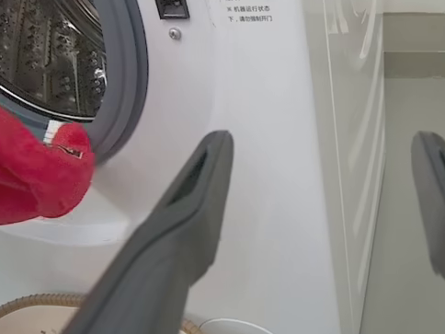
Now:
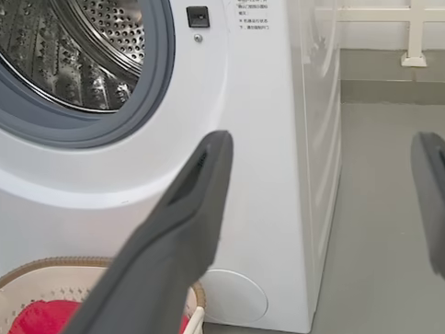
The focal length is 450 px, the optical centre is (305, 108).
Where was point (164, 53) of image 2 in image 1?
[132, 57]
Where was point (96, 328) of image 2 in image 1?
on the gripper
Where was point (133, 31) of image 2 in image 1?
hidden
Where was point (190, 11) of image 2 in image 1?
out of view
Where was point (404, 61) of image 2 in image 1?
out of view
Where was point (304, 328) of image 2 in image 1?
out of view
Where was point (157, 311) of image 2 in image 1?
on the gripper
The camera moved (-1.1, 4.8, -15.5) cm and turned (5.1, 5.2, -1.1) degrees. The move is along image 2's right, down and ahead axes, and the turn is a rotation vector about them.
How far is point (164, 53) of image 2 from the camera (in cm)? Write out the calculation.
In image 1: (132, 57)
Lens distortion: small
With the camera's turn undone = (132, 57) rotated by (-5.1, -5.2, 1.1) degrees = (85, 92)
Shift in x = 85 - 164 = -79 px
Pixels from centre = 85 - 305 = -220 px
Depth = (focal length * move right - pixels from centre * move ahead) / shift = (450 * (-1.1) - (-220) * (-15.5)) / (-79) = (-495 - 3410) / (-79) = -3905 / (-79) = 49.4 cm
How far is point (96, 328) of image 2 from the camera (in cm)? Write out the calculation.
In image 1: it moves with the camera, so can't triangulate
Depth ~ 6.2 cm
